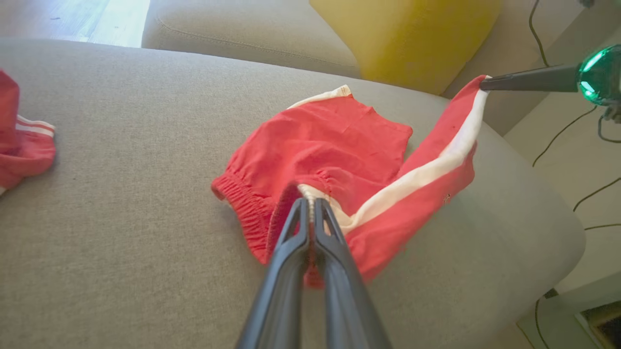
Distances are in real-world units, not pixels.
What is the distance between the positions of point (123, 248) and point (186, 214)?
47 mm

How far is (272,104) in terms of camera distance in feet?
1.090

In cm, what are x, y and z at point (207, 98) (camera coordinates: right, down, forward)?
(-12.7, -8.5, 29.7)

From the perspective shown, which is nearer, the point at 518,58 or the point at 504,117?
the point at 518,58

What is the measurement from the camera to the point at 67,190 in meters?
0.176

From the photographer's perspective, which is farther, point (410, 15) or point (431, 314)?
point (410, 15)

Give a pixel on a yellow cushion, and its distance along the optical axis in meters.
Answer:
(402, 38), 0.648 meters

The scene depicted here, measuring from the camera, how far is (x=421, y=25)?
0.622 metres

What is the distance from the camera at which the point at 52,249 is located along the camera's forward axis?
150 mm

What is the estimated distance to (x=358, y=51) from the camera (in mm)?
761

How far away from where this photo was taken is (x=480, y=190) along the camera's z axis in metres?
0.378

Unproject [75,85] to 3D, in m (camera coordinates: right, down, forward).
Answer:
(-0.254, -0.089, 0.249)

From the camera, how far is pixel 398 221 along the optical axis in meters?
0.127

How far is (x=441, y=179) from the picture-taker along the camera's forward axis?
0.144 metres

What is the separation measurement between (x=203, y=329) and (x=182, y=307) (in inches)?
0.79

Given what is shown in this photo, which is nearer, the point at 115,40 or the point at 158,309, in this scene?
the point at 158,309

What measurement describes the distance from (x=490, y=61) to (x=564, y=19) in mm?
176

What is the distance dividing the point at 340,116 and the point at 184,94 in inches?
7.98
